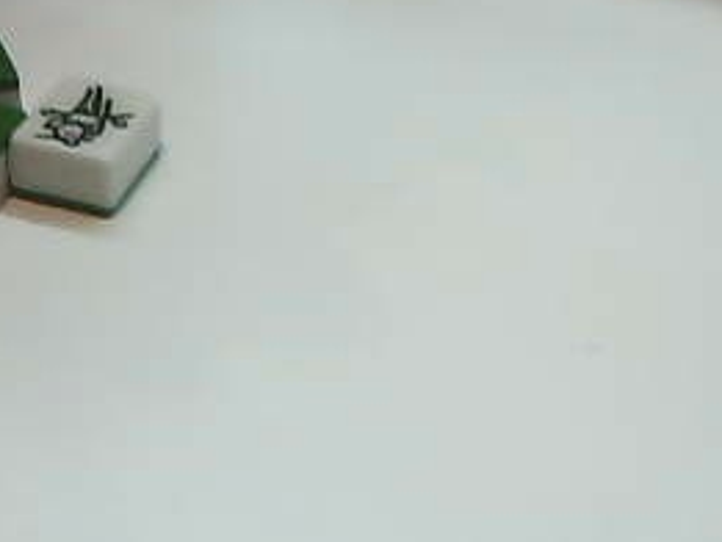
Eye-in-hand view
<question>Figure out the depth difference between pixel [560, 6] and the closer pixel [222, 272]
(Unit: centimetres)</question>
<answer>Roughly 17.5 centimeters</answer>
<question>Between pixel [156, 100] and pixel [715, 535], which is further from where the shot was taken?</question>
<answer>Pixel [156, 100]</answer>
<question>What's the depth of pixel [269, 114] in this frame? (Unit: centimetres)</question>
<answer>Roughly 45.8 centimeters</answer>
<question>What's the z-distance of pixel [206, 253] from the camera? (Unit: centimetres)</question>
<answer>Roughly 38.9 centimeters</answer>
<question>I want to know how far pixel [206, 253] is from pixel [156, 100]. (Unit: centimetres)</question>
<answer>Roughly 5.9 centimeters</answer>
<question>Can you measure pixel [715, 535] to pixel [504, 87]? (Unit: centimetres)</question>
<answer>Roughly 23.0 centimeters</answer>
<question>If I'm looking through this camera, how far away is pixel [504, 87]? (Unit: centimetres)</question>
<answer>Roughly 49.4 centimeters</answer>
